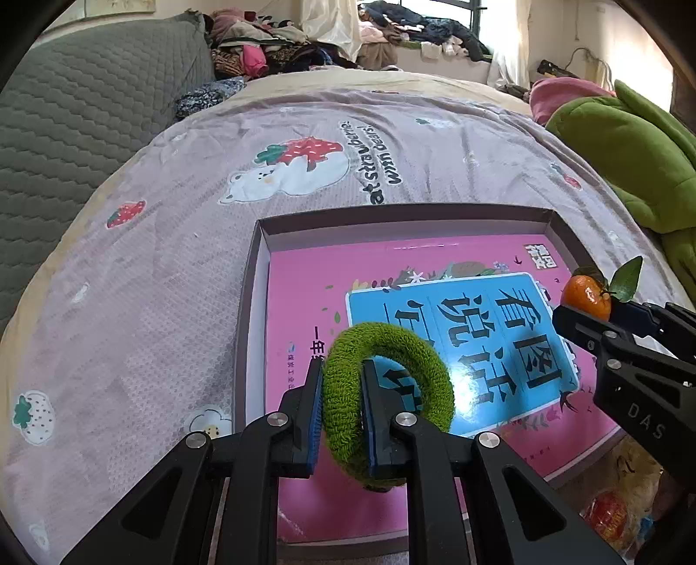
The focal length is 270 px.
Input: Give me the range from the camera to the surface at (479, 361). (Unit: meters)
Output: ~0.158 metres.
Input: What depth would a depth sensor at the camera report for the surface at (125, 224) (meters)?
Output: ~0.258 metres.
Input: At what distance from the camera does the surface at (394, 428) appear (meters)?
Output: ~0.075 metres.
Input: Give the depth of the surface at (178, 416) relative to the camera. (Unit: meters)
Output: ~0.134 metres.
Input: Is the surface at (563, 297) in excess of 0.25 metres from the lens? Return a boolean.
Output: False
Input: How far is the surface at (479, 361) from the surface at (342, 175) (meters)?
Output: ~0.238 metres.
Input: Can you tell me whether the surface at (485, 129) or the surface at (342, 175) is closer to the camera?
Output: The surface at (342, 175).
